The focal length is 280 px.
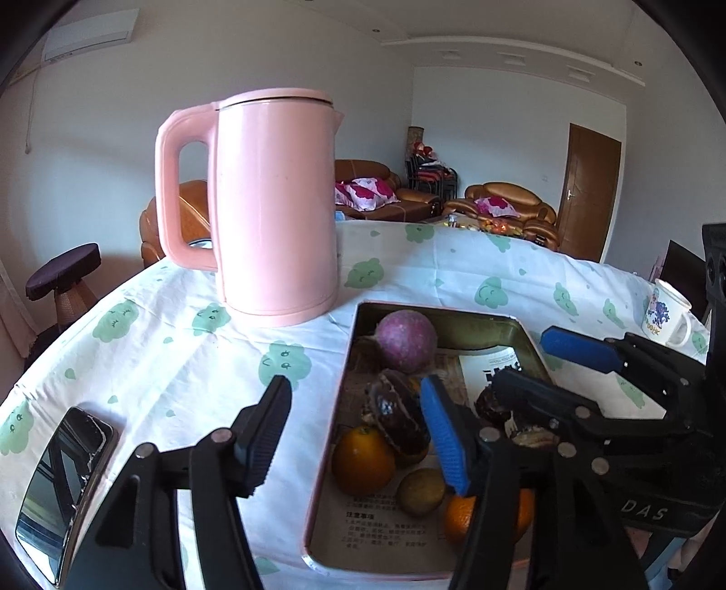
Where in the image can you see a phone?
(63,481)

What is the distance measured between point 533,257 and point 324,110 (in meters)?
0.372

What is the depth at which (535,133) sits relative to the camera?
109.45 inches

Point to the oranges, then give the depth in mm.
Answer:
[363, 459], 121 mm

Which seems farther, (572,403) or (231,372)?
(231,372)

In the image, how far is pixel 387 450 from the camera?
0.418ft

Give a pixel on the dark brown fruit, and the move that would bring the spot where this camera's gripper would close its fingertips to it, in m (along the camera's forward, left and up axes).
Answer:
(399, 422), offset (-0.005, -0.022, -0.020)

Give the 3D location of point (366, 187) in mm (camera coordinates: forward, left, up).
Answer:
(2733, -122, 1298)

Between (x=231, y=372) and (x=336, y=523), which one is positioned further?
(x=231, y=372)

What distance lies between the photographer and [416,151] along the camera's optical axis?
3668mm

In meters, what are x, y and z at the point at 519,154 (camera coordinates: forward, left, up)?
(3.082, -2.421, 2.290)

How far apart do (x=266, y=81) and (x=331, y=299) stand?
2791 mm

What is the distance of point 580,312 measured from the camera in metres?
0.330

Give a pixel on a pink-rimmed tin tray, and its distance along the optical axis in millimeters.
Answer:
(327, 454), 119 millimeters

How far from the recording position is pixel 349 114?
2.831 meters

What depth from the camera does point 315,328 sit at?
0.274 m

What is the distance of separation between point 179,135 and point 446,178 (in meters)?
4.111

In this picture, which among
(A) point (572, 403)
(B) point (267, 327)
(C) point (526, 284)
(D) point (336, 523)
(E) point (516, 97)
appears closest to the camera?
(A) point (572, 403)

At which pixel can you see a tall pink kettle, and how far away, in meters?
[272, 204], 0.224 meters

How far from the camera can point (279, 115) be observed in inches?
7.15

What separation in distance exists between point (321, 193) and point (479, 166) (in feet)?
14.278

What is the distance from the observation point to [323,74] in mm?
2277
